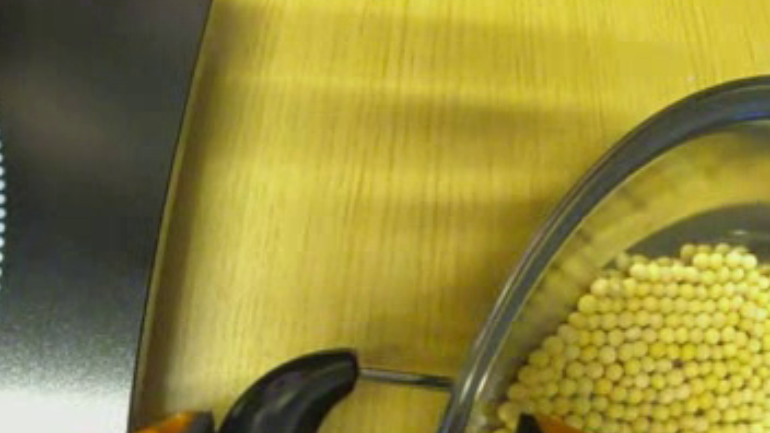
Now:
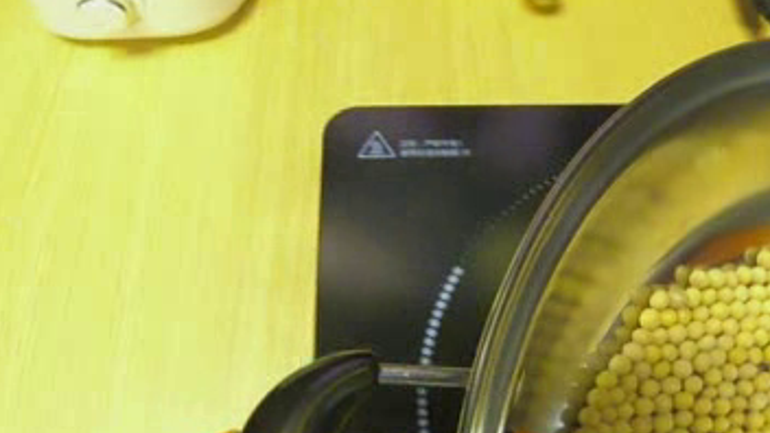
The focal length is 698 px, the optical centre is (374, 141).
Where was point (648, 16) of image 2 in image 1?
out of view
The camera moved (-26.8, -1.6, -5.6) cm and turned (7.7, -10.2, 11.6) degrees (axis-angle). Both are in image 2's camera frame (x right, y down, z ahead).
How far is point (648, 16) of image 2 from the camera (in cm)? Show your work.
Same point in image 1: out of view, so can't triangulate
Depth ≈ 34.9 cm
